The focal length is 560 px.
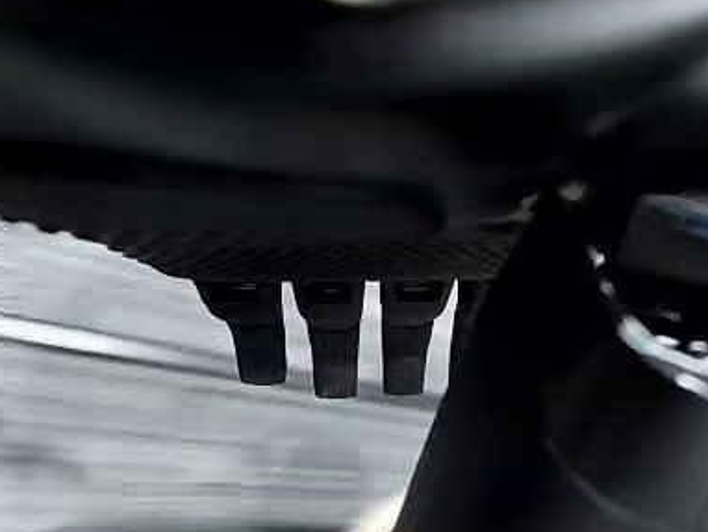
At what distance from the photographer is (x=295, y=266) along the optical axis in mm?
93

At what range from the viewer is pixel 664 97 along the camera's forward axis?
0.167ft

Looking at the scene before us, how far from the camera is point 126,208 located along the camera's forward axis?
0.07 m

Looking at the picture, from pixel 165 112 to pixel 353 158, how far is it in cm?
1.8

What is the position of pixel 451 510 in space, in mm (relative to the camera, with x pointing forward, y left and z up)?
(66, -12, -31)

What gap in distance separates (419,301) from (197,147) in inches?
3.24

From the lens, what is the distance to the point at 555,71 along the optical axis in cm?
4.9

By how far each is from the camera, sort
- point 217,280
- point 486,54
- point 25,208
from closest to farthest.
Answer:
point 486,54, point 25,208, point 217,280

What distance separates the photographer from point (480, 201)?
64mm

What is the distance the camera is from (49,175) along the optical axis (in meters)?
0.07

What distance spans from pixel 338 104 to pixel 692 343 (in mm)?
46

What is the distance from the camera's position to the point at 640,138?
2.17 inches

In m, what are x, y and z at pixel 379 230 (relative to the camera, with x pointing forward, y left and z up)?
(0.074, -0.003, 0.004)

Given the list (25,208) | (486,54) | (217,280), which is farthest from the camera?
(217,280)

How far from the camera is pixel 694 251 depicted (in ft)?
0.20

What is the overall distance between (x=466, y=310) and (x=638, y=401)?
0.273ft

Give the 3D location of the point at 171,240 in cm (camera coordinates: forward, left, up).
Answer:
(8.0, 2.5, 0.3)

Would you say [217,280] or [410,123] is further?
[217,280]

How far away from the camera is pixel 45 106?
0.06m

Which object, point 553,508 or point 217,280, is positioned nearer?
point 553,508

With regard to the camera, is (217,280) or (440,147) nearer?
(440,147)
